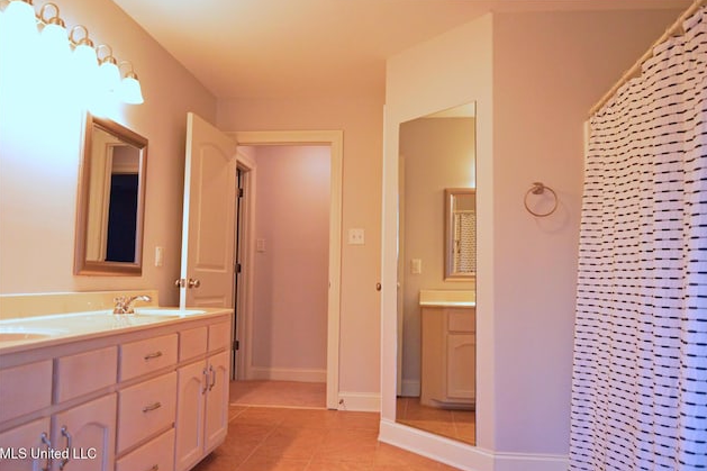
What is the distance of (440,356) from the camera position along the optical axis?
2652mm

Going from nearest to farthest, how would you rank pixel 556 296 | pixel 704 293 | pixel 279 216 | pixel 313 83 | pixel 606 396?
pixel 704 293
pixel 606 396
pixel 556 296
pixel 313 83
pixel 279 216

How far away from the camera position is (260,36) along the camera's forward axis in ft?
8.92

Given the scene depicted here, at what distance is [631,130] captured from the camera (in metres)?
1.69

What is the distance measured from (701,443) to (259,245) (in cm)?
391

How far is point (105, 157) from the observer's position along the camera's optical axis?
2321mm

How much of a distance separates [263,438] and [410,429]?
888 mm

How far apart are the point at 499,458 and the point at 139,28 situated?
3.00m

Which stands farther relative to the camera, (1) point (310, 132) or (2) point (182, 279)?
(1) point (310, 132)

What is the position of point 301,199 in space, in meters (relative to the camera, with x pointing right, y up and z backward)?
(-0.51, 0.36, -4.60)

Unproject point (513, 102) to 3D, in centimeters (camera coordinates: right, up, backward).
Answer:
(85, 70, -244)

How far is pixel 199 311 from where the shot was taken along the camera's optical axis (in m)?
2.32

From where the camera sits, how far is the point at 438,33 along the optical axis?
2.69 meters

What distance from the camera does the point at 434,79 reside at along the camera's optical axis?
2.75m

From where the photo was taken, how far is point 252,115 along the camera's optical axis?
12.1 feet

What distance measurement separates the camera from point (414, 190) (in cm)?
281

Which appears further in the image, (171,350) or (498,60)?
(498,60)

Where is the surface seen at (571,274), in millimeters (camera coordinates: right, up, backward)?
(1103, -199, -2327)

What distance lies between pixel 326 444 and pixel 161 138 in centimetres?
209

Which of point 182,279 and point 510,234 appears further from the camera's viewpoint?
point 182,279

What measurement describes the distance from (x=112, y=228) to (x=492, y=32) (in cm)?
224

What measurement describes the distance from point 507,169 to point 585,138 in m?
0.41

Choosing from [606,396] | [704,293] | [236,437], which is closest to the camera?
[704,293]
